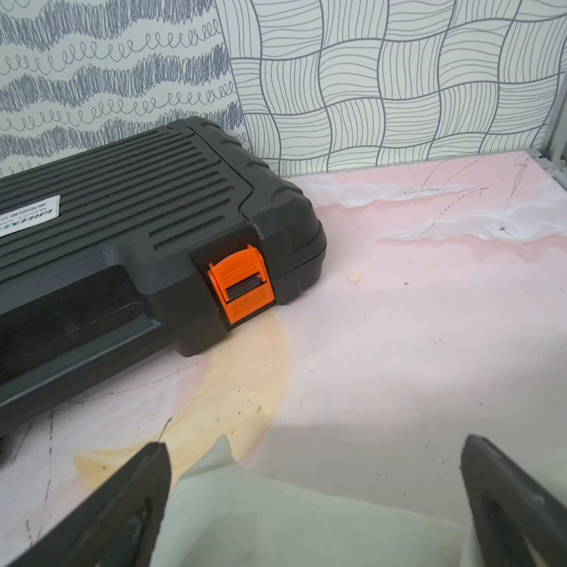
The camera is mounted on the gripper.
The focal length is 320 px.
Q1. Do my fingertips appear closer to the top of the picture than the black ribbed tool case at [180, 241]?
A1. No.

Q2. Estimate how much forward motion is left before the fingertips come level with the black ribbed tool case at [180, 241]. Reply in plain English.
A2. In the pointing direction, the distance still to close between the jaws and the black ribbed tool case at [180, 241] is 0.128 m.

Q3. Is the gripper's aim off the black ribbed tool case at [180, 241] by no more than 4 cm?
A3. No

